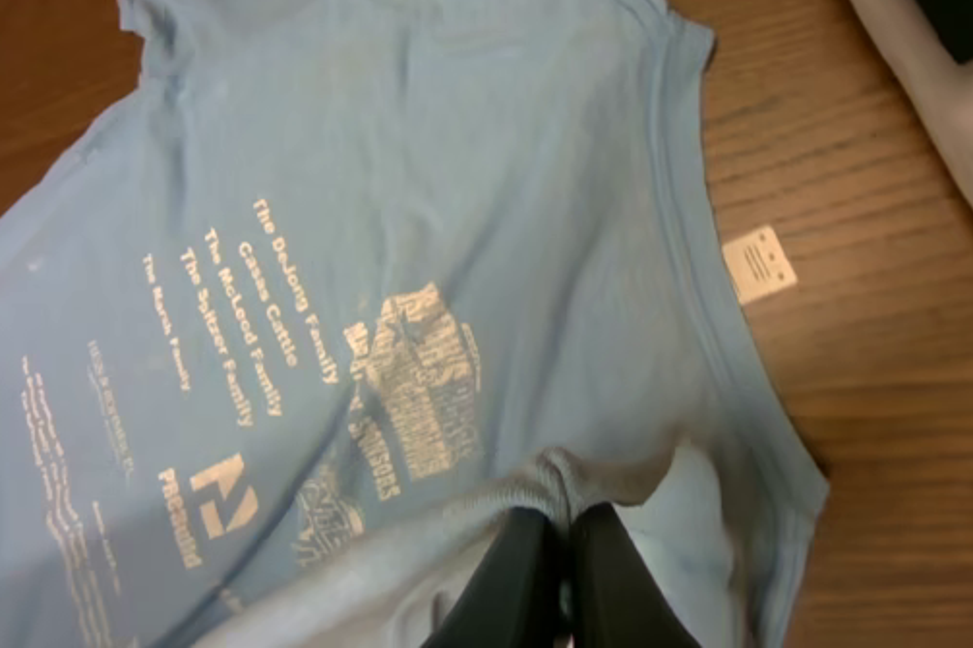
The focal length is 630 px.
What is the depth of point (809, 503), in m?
0.24
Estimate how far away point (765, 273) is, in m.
0.26
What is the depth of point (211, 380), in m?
0.35
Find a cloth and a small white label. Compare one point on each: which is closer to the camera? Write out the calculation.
Cloth: pixel (376, 206), depth ≈ 32.0 cm
Small white label: pixel (761, 264), depth ≈ 25.7 cm
Compare the depths: 25.7 < 32.0
Answer: small white label
